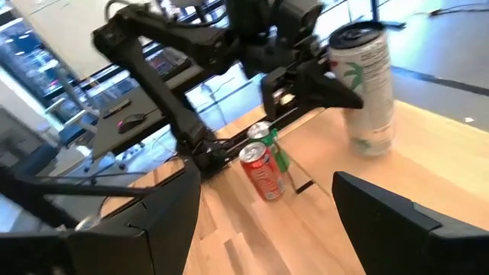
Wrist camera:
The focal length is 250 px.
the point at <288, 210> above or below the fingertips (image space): below
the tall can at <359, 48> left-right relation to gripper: right
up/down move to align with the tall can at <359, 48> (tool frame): 5.2 cm up
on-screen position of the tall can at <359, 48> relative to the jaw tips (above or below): above
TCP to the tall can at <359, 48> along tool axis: 15.9 cm
